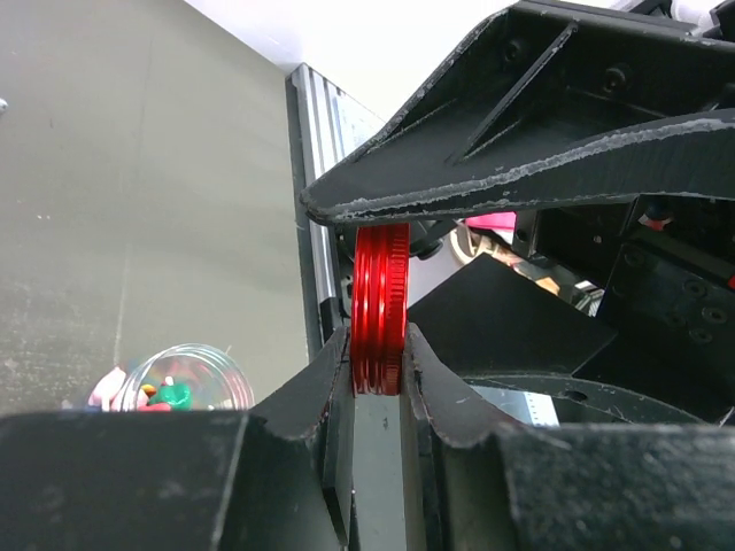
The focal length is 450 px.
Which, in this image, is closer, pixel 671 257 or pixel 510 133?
pixel 510 133

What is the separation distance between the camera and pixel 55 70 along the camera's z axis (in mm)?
364

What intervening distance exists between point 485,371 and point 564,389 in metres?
0.029

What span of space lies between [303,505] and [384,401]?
1.520 ft

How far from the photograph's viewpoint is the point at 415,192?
10.3 centimetres

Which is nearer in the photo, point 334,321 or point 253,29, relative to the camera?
point 334,321

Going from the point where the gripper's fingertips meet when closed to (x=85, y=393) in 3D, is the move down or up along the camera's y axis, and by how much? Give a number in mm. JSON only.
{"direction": "down", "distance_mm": 57}

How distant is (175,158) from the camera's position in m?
0.423

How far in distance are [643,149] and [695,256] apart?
63mm

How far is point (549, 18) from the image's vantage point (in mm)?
116

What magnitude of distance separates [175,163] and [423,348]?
0.384m

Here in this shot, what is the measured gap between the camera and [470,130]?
115 mm

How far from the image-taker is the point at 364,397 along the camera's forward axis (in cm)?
48.8

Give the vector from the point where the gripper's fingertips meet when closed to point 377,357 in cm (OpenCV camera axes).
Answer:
(0.0, 0.1, -3.8)

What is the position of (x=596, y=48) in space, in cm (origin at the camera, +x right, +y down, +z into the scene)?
(5.6, -5.7, 11.1)

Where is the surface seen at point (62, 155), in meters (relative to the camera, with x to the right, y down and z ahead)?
(-0.238, -0.093, 0.340)

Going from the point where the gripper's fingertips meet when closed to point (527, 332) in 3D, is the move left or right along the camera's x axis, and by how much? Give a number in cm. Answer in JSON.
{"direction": "right", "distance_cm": 5.6}

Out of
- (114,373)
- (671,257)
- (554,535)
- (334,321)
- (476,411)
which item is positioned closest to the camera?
(554,535)

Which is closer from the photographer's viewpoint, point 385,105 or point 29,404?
point 29,404

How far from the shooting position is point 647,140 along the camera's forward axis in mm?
90

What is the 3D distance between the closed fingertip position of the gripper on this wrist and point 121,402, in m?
0.165

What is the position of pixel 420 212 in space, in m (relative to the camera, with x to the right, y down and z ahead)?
(0.011, -0.015, 0.105)

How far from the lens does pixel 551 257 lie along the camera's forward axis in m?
0.183

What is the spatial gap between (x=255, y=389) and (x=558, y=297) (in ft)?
0.963

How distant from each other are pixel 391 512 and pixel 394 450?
0.203ft

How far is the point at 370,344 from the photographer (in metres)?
0.111

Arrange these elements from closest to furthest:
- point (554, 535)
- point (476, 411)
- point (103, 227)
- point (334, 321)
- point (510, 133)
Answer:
point (554, 535) < point (476, 411) < point (510, 133) < point (103, 227) < point (334, 321)
